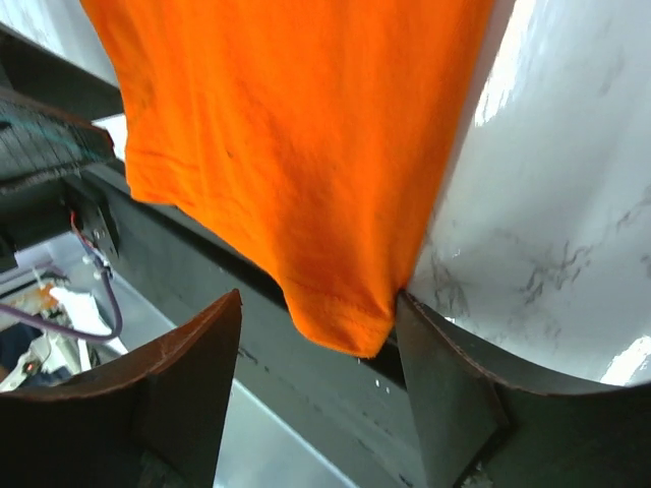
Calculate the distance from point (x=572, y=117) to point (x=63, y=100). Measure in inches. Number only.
9.6
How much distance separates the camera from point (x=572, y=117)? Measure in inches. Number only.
3.4
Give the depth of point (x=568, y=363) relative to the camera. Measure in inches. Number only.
4.5
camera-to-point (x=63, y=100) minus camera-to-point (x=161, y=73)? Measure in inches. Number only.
1.8
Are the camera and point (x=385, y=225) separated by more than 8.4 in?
no
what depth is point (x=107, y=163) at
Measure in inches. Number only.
11.8
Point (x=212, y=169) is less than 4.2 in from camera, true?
no
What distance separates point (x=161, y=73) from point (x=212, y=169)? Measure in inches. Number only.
1.9
